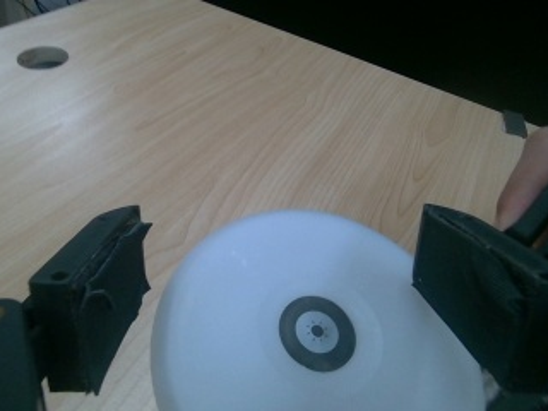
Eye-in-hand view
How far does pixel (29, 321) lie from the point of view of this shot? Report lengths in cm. Somewhere near 6.0 centimetres.
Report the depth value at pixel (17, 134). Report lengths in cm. About 28.0 centimetres from the camera.
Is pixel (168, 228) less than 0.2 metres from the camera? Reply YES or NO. NO
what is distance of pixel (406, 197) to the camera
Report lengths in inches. Maybe 12.4 inches.
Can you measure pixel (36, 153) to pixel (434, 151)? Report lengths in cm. It comes to 34.7 centimetres.
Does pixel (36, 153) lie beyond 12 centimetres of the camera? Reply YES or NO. YES
